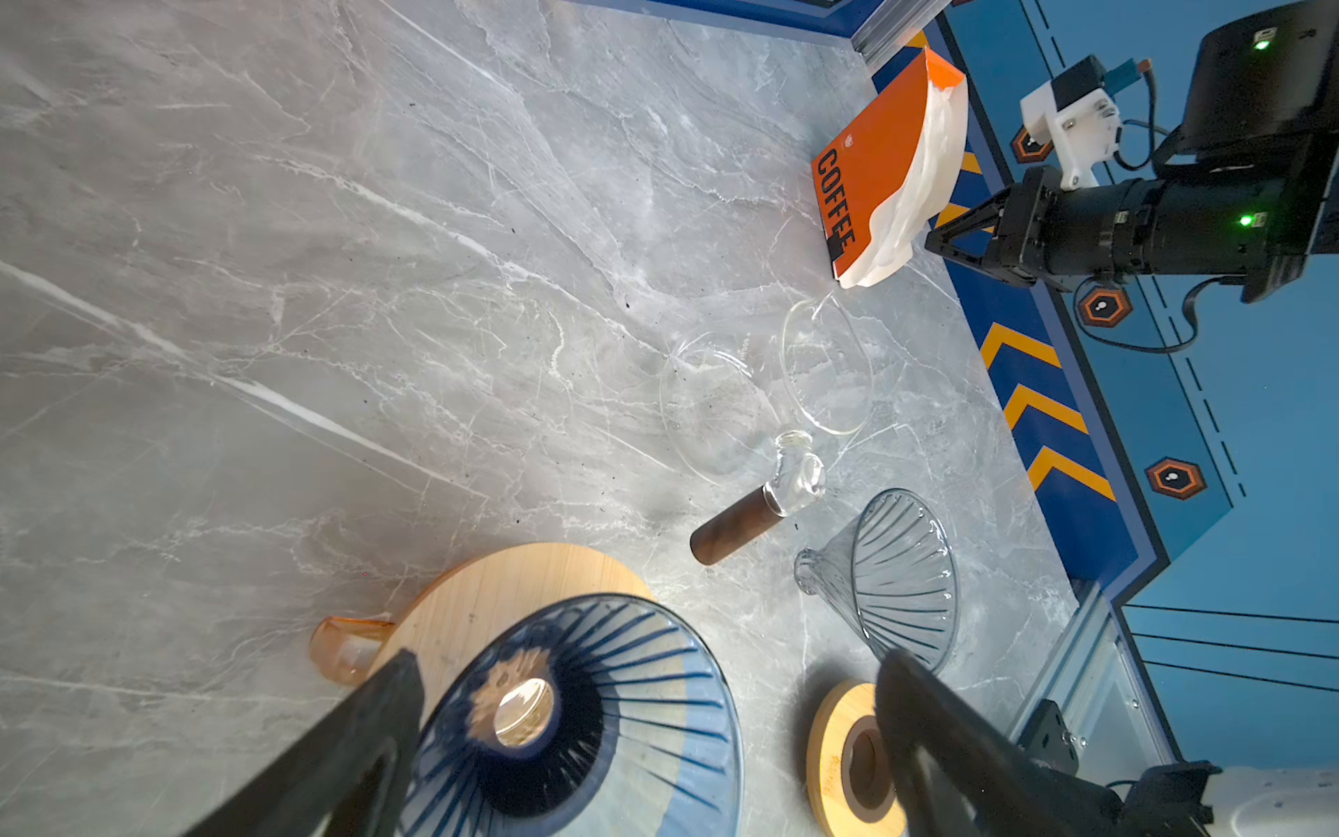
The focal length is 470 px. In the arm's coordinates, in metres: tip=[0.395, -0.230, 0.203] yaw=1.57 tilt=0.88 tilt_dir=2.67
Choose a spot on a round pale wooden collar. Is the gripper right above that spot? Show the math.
Round pale wooden collar: pixel (518, 579)
Spot straight below the gripper: (477, 606)
Error right in the image ≈ -0.005 m, after correcting for the viewing angle (in raw pixels, the point is right of the landing spot)
Error up in the image ≈ 0.015 m
Image right, in the arm's axes = (cos(yaw), sin(yaw)) = (cos(1.57), sin(1.57)) = (0.001, 1.000)
Image up, in the arm's axes = (-sin(yaw), cos(yaw)) = (-1.000, 0.001)
Move = error right × image right + error up × image up = -0.005 × (0.001, 1.000) + 0.015 × (-1.000, 0.001) = (-0.015, -0.005) m
Goal = tip + move = (0.395, -0.230) + (-0.015, -0.005) = (0.380, -0.235) m
Length of the move = √((-0.015)² + (-0.005)²) = 0.016 m
Lined up (within 0.02 m)? 0.016 < 0.02, so yes
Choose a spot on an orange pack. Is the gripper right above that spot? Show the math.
Orange pack: pixel (886, 172)
Spot straight below the gripper: (477, 606)
Error right in the image ≈ 0.294 m
Error up in the image ≈ 0.325 m
Image right, in the arm's axes = (cos(yaw), sin(yaw)) = (cos(1.57), sin(1.57)) = (0.001, 1.000)
Image up, in the arm's axes = (-sin(yaw), cos(yaw)) = (-1.000, 0.001)
Move = error right × image right + error up × image up = 0.294 × (0.001, 1.000) + 0.325 × (-1.000, 0.001) = (-0.325, 0.294) m
Goal = tip + move = (0.395, -0.230) + (-0.325, 0.294) = (0.070, 0.064) m
Length of the move = √((-0.325)² + 0.294²) = 0.438 m
Lined up (within 0.02 m)? 0.438 ≥ 0.02, so no
